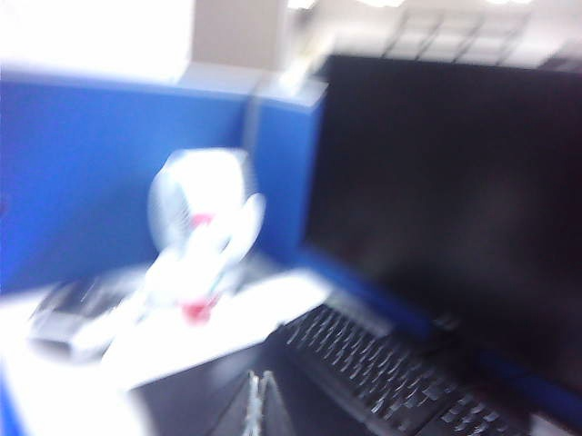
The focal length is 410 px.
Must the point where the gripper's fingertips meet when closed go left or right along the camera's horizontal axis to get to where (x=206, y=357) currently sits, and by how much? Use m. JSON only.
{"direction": "left", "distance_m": 0.131}

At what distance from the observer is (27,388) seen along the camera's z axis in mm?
539

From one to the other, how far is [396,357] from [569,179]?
381 millimetres

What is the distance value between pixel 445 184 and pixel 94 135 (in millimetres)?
623

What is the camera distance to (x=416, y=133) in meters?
0.58

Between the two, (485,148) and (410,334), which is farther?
(410,334)

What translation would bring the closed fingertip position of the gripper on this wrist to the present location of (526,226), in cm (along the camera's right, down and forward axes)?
(28.5, -2.5, 40.3)

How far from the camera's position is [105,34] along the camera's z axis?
1.34 metres

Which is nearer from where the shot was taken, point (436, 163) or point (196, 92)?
point (436, 163)

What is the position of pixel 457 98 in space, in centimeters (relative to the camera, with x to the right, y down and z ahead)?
(20.7, -15.1, 53.1)

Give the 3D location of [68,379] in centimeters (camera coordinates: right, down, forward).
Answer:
(-31.1, 22.2, 56.7)

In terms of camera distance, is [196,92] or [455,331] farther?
[196,92]

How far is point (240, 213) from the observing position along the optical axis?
858 millimetres

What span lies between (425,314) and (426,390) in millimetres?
112

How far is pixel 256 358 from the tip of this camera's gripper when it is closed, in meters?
0.59

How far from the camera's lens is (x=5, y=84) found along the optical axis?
64.4 centimetres

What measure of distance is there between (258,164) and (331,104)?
414 mm

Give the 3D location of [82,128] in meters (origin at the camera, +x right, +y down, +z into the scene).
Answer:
(-0.385, -0.159, 0.749)

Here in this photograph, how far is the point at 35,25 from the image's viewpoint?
119.0 cm

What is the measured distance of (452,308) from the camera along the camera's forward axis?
588mm

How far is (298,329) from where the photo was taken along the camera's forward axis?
29.23 inches

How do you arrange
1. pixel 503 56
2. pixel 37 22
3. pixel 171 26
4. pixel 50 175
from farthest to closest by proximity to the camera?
pixel 171 26, pixel 37 22, pixel 50 175, pixel 503 56

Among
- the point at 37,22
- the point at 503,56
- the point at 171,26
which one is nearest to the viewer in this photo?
the point at 503,56

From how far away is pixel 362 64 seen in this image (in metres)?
0.63

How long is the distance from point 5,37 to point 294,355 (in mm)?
1180

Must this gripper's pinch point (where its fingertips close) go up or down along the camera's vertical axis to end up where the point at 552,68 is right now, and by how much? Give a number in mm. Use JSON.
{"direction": "up", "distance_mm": 198}

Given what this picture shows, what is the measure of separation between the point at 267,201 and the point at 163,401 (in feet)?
1.94
